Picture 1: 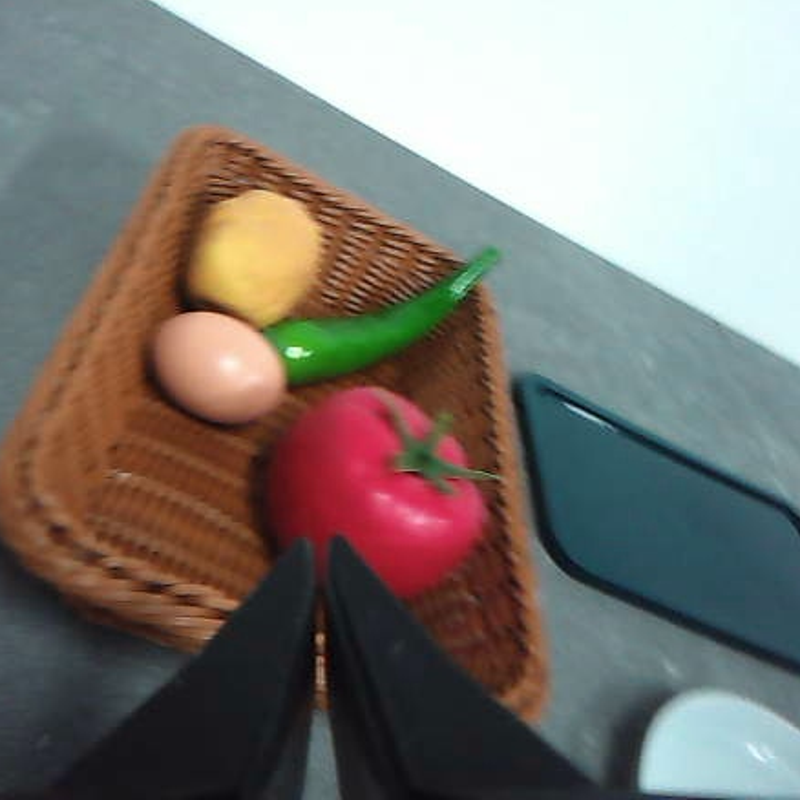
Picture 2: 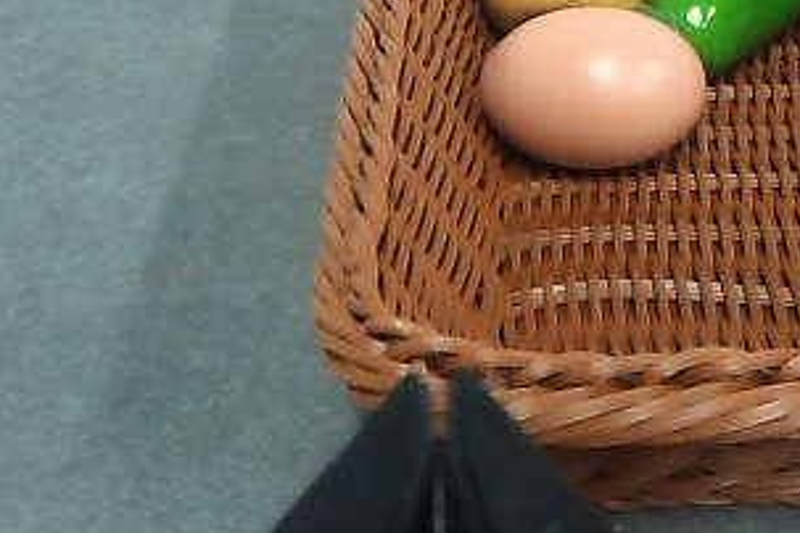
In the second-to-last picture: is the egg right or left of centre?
Left
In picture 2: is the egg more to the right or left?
Right
